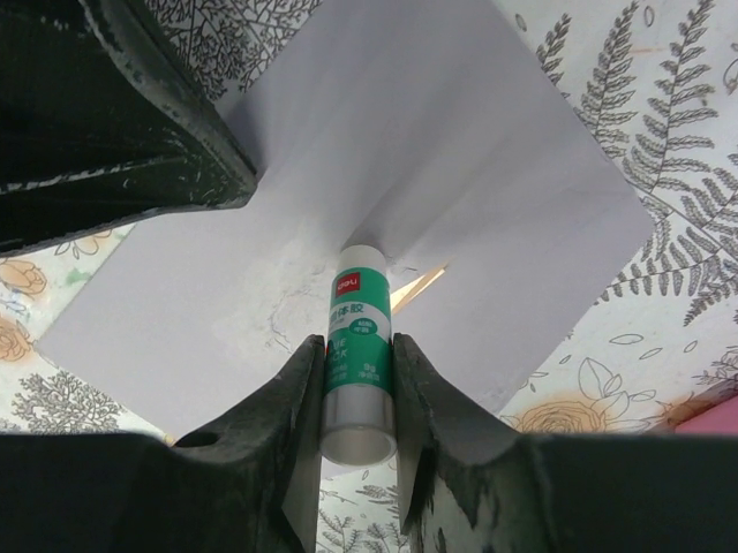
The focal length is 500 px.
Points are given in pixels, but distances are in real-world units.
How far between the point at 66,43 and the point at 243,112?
2.78 inches

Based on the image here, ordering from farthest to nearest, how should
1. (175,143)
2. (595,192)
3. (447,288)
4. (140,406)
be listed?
1. (140,406)
2. (447,288)
3. (595,192)
4. (175,143)

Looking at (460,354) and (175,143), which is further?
(460,354)

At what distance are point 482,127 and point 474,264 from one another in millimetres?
50

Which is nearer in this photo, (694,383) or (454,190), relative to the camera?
(454,190)

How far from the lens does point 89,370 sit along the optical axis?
0.219 m

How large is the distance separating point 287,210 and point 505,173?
0.074m

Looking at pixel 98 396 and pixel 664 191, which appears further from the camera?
pixel 98 396

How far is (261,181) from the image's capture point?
169mm

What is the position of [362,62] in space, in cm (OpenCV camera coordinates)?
(-0.2, -6.3, 14.8)

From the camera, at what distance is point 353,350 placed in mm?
134

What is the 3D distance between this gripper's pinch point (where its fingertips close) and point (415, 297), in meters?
0.049

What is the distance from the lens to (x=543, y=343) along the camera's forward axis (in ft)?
0.661

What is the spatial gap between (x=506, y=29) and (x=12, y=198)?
0.441 feet

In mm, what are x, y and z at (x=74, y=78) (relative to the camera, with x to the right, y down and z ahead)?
(-58, -39, 96)

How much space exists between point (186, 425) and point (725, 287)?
0.235m

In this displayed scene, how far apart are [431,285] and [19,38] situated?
0.462ft

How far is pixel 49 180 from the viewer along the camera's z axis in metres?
0.106

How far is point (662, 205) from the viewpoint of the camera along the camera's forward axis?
0.168 m

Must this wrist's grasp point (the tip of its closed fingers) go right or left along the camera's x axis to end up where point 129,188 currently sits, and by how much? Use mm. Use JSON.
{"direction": "left", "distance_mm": 61}

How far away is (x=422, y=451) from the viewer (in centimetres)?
7.6

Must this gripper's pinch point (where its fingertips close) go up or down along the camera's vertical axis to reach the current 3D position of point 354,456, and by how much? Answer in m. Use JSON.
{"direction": "down", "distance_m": 0.024}

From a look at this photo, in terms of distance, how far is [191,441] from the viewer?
0.072 metres

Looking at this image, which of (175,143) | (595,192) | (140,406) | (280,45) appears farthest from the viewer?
(140,406)

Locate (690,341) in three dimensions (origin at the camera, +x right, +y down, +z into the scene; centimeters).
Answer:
(12.8, 2.6, 19.8)

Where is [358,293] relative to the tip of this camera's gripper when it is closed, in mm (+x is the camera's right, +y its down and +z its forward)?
(0, -15, 3)

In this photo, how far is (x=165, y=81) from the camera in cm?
10.4
